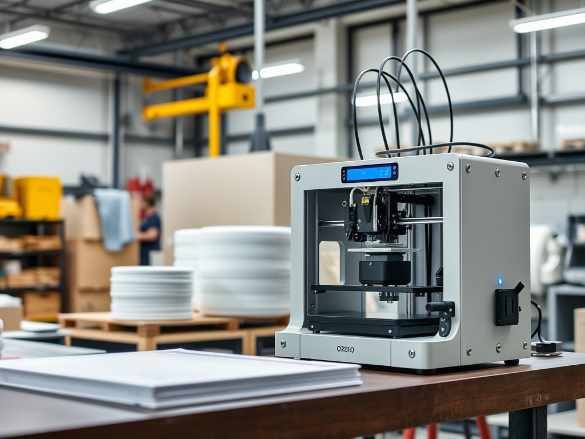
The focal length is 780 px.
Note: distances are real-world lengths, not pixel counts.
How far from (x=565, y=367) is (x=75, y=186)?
1254 centimetres

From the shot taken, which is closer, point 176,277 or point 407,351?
point 407,351

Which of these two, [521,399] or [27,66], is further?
[27,66]

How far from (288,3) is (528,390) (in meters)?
11.4

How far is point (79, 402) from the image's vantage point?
117cm

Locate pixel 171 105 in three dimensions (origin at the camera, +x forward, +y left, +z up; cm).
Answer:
(1214, 190, 178)

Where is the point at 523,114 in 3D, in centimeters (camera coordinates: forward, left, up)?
(1036, -308, 141)

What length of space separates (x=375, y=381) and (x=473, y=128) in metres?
9.83

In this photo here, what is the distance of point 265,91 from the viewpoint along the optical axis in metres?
13.9

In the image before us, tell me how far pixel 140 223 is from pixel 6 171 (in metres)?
2.48

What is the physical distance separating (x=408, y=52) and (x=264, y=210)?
3101 mm

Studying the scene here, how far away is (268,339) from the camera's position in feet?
14.3

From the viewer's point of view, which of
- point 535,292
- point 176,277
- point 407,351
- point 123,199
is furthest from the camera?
point 123,199

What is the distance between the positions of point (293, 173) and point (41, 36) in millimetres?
9183

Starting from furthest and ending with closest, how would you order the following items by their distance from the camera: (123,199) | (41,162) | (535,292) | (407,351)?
(41,162), (123,199), (535,292), (407,351)

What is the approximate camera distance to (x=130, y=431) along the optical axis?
3.33 feet

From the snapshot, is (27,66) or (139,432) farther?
(27,66)

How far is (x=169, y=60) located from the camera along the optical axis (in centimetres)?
1516

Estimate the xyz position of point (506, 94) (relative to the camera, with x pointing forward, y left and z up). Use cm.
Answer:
(1052, -290, 169)

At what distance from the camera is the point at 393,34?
38.8 ft

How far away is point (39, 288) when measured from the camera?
9609 millimetres

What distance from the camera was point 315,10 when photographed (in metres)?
11.3

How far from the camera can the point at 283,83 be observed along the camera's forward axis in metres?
13.6
